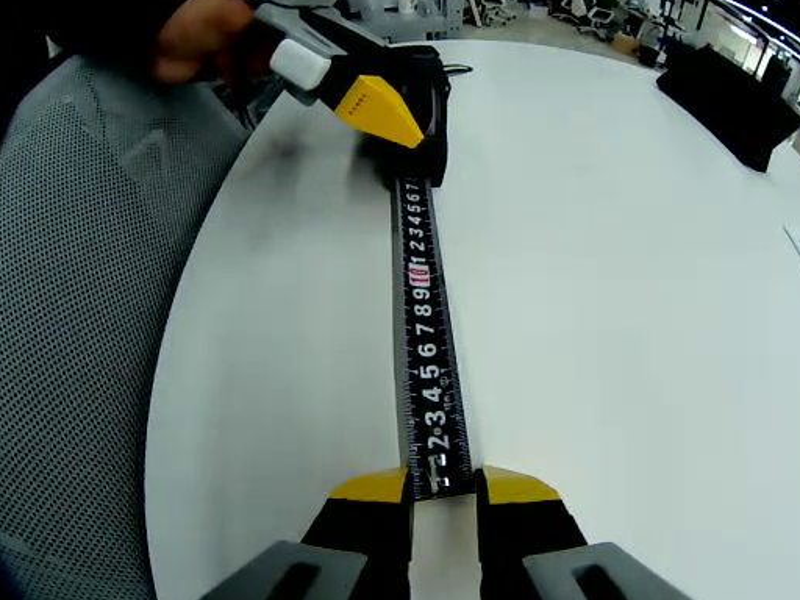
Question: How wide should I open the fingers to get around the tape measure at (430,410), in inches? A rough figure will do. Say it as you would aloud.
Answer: One inch

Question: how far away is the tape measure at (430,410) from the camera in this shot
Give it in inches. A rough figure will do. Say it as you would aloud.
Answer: Five inches

